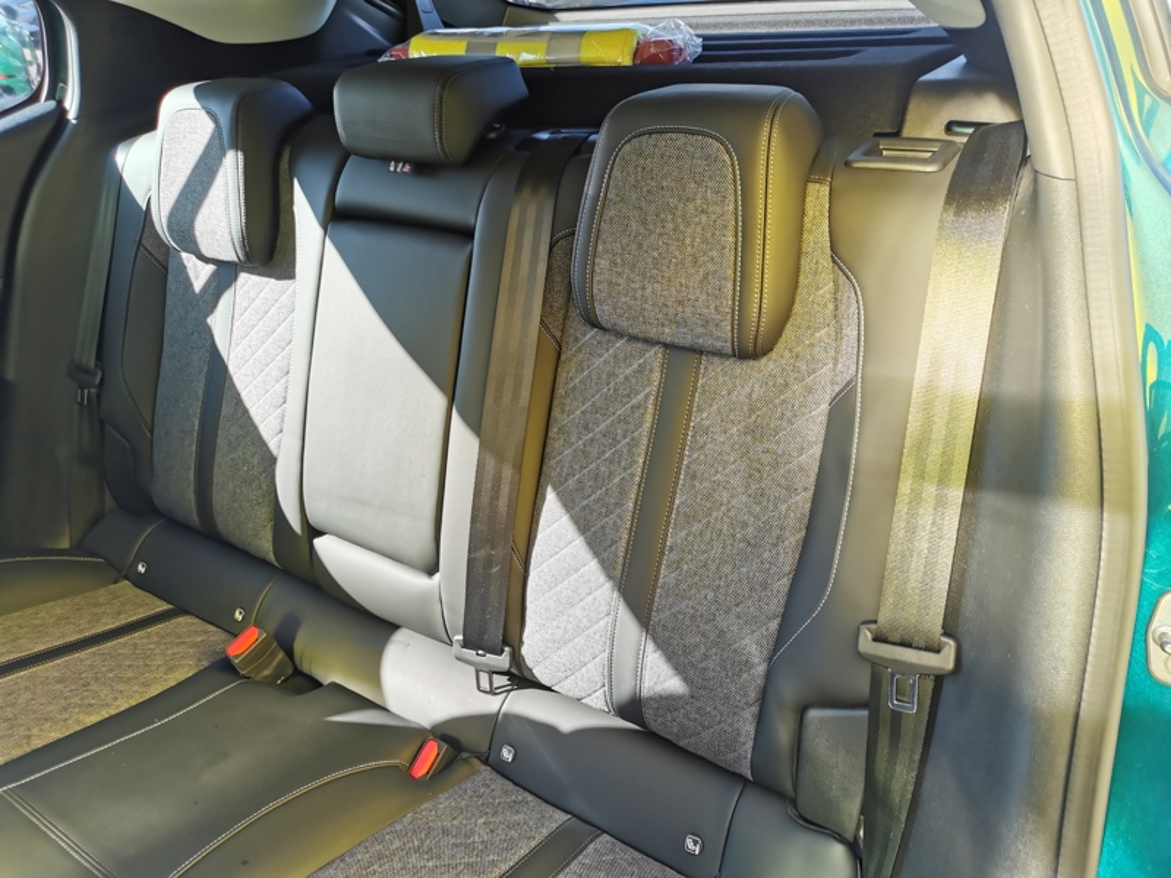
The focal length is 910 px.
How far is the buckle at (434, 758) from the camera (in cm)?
89.8
